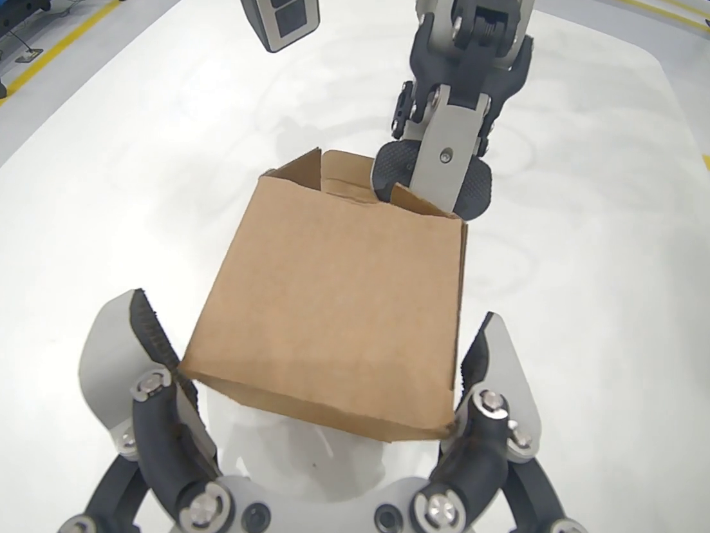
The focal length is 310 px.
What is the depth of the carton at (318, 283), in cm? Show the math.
Physical size ≈ 8.3 cm
Endpoints: (224, 259), (459, 321)
Size in pixels = √((459 - 224)² + (321 - 259)²) = 243 px
Depth = focal length · physical size / size in pixels = 310 · 8.3 / 243 = 10.6 cm
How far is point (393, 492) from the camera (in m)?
0.063
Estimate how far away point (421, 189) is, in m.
0.138
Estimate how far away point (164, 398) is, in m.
0.076
